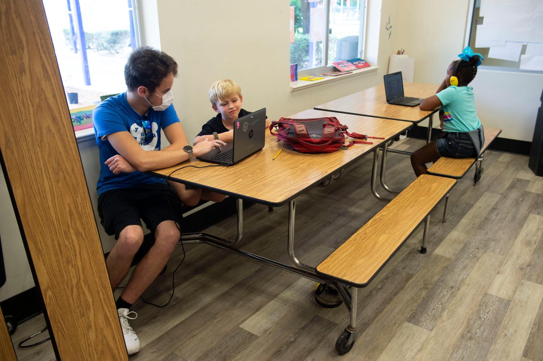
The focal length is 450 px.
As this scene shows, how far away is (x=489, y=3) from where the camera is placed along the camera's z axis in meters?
4.43

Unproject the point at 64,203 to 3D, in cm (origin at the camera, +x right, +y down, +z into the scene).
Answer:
(-71, 8, 155)

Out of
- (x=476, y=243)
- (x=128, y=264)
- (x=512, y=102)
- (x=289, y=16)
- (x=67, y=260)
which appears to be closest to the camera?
(x=67, y=260)

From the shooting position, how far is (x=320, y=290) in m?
2.32

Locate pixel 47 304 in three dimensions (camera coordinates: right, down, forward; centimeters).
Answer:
(-76, 42, 152)

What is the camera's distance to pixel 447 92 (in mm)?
3029

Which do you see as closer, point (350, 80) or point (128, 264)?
point (128, 264)

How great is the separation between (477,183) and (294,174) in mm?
2473

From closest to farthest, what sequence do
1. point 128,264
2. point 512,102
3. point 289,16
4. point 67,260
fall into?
point 67,260 < point 128,264 < point 289,16 < point 512,102

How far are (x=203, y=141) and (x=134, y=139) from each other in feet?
1.06

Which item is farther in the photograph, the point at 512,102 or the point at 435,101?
the point at 512,102

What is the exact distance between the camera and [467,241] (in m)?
2.89

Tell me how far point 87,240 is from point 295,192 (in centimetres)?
80

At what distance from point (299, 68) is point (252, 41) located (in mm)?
1150

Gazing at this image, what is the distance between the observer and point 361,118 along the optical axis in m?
3.00

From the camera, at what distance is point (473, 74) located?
3.07 m

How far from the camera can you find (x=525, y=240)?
289 cm

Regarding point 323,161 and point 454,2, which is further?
point 454,2

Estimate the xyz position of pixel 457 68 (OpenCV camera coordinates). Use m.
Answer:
(1.25, -0.76, 3.02)

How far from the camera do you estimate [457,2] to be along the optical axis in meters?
4.61

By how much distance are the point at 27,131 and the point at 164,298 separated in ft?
3.95

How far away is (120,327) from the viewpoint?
1742 mm

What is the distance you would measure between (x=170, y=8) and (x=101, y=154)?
3.11 ft
